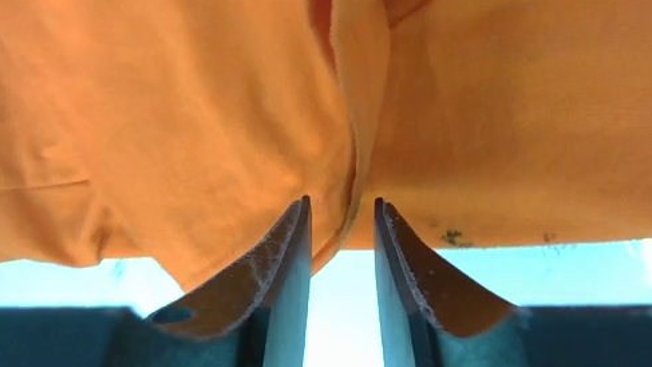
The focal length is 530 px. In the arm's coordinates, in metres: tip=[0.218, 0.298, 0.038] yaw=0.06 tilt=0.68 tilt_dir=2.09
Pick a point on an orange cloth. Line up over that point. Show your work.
Orange cloth: at (501, 26)
Spot straight below the gripper: (351, 203)
Offset right in the image ≈ 0.039 m
Offset up in the image ≈ 0.052 m
Image right, in the arm's axes = (cos(yaw), sin(yaw)) = (cos(0.06), sin(0.06)) = (0.998, 0.060)
Image up, in the arm's axes = (-sin(yaw), cos(yaw)) = (-0.060, 0.998)
Move = offset right * image right + offset up * image up = 0.039 * (0.998, 0.060) + 0.052 * (-0.060, 0.998) = (0.036, 0.054) m
Goal = tip + move = (0.218, 0.298) + (0.036, 0.054) = (0.254, 0.352) m
Length of the move = sqrt(0.036^2 + 0.054^2) = 0.065 m
Lined up before the move (within 0.02 m)? 0.065 >= 0.02, so no
